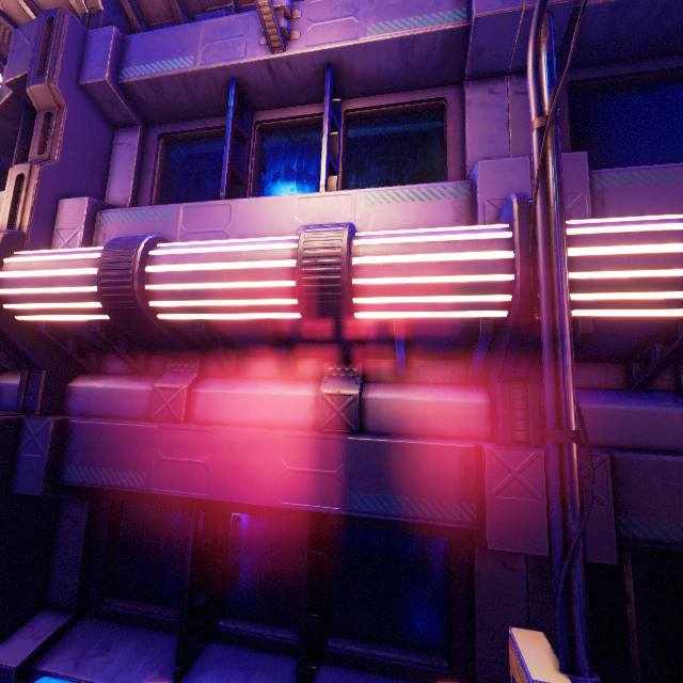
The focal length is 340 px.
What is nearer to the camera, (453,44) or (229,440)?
(229,440)

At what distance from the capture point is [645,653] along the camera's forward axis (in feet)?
9.23

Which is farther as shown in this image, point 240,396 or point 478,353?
point 240,396

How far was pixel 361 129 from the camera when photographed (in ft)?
13.9

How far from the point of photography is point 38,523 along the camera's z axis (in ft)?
12.2

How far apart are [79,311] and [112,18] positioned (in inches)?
169

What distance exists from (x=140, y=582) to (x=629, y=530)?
191 inches

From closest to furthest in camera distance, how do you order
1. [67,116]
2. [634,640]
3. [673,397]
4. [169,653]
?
[634,640] → [673,397] → [169,653] → [67,116]

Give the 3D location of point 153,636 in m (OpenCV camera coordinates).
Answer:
(-1.96, 3.08, 3.56)

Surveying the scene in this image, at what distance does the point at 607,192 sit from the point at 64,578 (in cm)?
667

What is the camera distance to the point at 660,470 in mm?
2537

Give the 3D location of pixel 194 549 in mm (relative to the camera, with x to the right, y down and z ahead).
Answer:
(-1428, 2019, 3322)

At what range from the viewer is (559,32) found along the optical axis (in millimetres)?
3299

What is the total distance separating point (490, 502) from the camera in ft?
8.54

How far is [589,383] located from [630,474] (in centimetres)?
83

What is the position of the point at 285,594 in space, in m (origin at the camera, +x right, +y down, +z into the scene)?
(-0.59, 2.67, 3.60)

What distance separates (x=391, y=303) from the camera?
2680 millimetres

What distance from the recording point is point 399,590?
3393 mm

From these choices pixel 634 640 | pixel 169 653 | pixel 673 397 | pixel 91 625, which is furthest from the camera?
pixel 91 625

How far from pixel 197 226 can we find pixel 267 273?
1422mm

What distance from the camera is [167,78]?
4105 millimetres

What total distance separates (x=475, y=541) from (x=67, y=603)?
4.38m

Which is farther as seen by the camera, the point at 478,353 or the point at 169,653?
the point at 169,653
